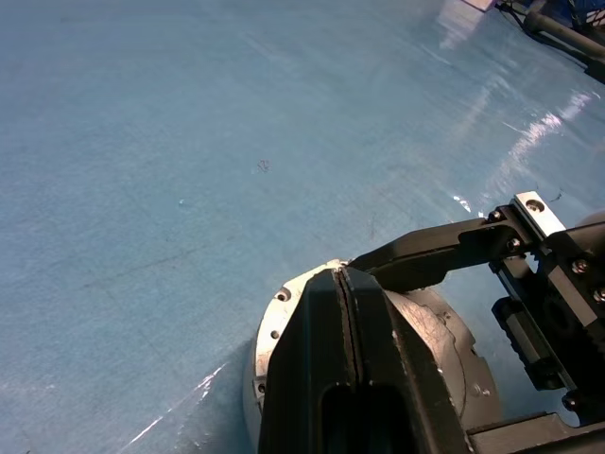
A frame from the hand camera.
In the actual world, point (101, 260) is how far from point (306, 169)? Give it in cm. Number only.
14.4

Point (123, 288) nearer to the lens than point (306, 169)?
yep

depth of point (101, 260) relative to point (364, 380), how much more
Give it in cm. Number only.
11.1

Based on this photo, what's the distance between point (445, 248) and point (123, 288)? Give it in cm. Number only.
13.9

